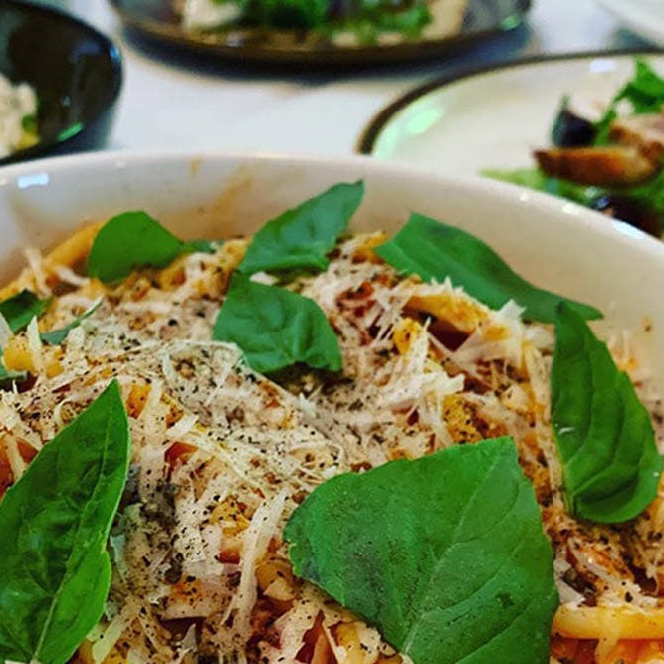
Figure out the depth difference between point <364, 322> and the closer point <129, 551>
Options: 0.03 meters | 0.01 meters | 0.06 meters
0.06 meters

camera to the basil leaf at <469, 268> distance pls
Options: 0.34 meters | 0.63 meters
0.34 meters

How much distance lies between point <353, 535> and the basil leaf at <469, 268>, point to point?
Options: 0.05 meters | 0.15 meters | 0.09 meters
0.09 meters

